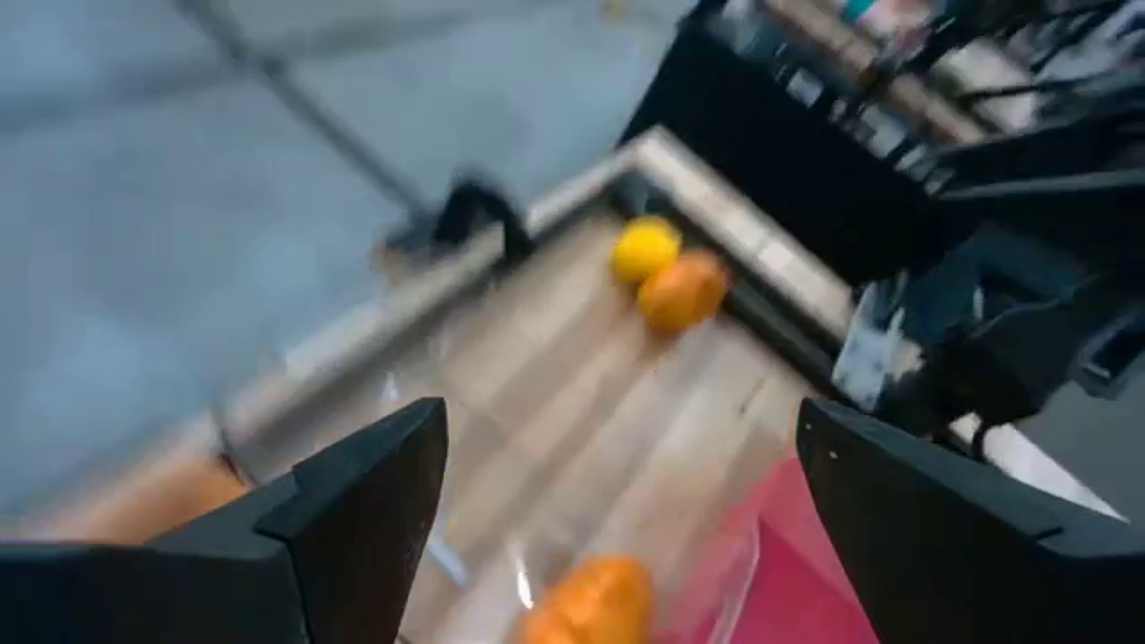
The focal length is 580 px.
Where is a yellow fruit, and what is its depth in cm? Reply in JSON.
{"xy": [646, 251], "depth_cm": 53.2}
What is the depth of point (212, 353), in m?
1.243
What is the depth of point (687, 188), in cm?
67.5
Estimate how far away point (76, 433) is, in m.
1.064
